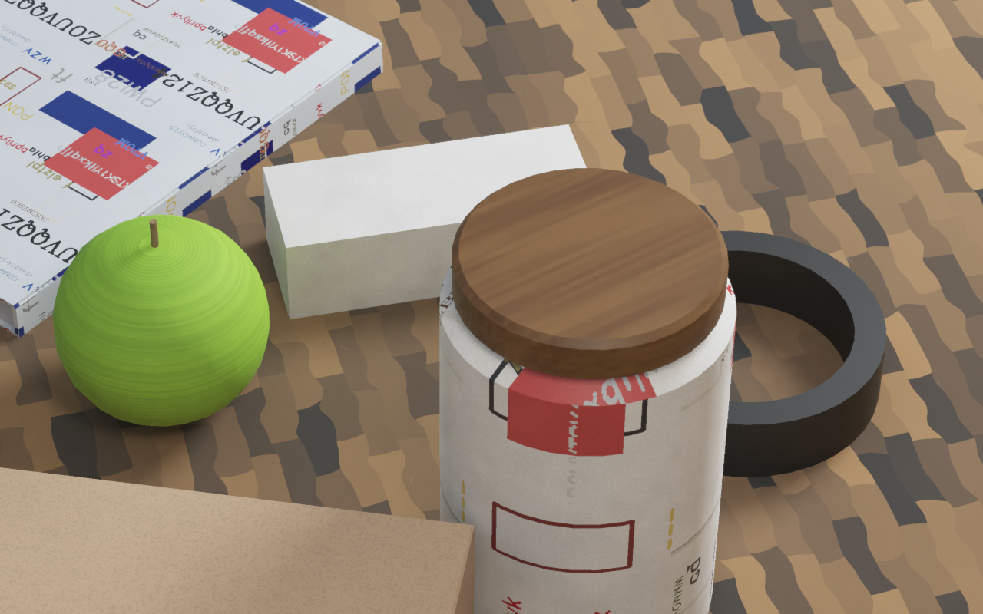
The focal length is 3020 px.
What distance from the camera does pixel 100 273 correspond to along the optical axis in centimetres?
97.0

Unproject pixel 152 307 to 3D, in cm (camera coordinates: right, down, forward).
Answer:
(-10.8, 0.0, 96.1)

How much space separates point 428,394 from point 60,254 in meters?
0.140

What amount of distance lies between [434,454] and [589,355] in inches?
7.00

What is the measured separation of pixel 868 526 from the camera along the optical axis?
0.974 m

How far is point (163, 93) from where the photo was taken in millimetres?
1117

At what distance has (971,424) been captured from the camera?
1010 millimetres

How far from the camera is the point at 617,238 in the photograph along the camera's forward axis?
859 millimetres

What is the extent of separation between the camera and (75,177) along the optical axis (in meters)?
1.079

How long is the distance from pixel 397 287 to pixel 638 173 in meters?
0.114

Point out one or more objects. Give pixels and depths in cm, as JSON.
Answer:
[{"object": "jar", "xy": [587, 394], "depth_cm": 83.7}]

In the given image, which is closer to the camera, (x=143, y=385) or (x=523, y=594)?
(x=523, y=594)

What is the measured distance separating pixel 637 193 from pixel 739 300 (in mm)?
188

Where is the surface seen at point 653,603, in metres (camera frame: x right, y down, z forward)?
(0.048, 0.088, 0.899)

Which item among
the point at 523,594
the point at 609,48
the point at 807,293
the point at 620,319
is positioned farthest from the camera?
the point at 609,48

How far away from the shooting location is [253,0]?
3.808 feet

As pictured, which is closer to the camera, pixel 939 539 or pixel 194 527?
pixel 194 527

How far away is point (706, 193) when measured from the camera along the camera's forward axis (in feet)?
3.607
